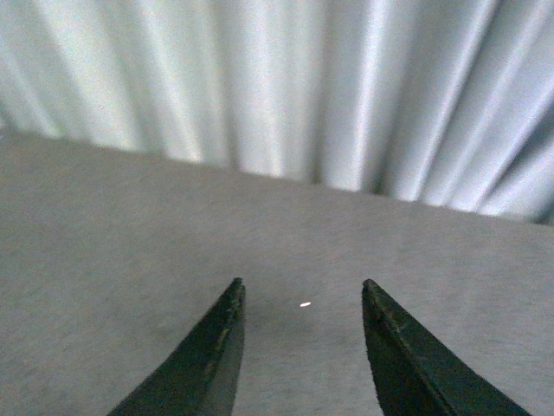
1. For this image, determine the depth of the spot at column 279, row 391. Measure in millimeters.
313 millimeters
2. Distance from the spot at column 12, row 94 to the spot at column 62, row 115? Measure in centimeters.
8.4 centimeters
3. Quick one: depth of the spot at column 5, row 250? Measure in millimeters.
460 millimeters
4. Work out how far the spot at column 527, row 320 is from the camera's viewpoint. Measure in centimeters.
36.7 centimeters
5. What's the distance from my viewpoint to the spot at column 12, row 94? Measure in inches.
21.5 inches
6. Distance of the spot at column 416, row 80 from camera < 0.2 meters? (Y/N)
N
